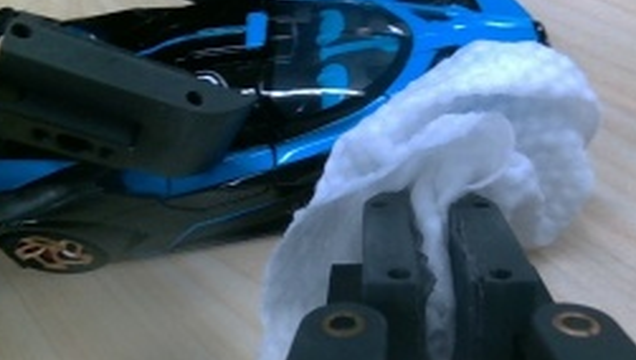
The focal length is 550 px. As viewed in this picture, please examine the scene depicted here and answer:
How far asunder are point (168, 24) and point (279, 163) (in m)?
0.045

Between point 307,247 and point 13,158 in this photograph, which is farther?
point 13,158

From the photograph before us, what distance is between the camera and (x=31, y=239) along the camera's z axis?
0.439 feet

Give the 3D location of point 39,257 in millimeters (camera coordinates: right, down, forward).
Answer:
(-67, 19, 140)

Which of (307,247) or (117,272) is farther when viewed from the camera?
(117,272)

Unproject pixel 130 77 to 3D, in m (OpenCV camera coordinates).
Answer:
(-0.030, -0.017, 0.094)

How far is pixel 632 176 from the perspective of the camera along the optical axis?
113mm

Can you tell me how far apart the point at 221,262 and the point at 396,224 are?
0.069 metres

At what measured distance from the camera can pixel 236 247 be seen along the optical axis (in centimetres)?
13.5

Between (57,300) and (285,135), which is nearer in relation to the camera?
(285,135)

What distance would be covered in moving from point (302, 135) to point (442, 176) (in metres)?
0.042

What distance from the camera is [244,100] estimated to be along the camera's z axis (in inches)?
4.07

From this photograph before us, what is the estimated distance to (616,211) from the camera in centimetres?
11.0

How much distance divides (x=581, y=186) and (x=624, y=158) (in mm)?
34

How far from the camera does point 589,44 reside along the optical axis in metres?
0.136

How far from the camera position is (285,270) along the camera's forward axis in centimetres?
9.2

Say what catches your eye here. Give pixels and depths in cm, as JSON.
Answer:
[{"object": "white wipe", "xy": [462, 138], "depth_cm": 7.9}]

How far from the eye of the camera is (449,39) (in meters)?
0.122
